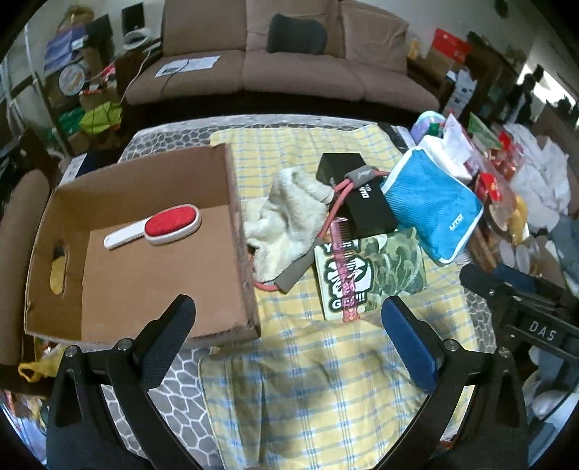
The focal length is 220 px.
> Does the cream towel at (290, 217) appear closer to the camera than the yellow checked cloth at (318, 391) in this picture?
Nope
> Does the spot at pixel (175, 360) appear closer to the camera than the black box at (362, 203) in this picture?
Yep
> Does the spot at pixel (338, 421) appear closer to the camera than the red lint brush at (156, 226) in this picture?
Yep
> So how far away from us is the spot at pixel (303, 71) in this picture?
89.3 centimeters
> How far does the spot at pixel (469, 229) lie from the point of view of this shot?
36.5 centimeters
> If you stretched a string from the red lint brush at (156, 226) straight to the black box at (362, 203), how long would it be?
35.3 centimeters
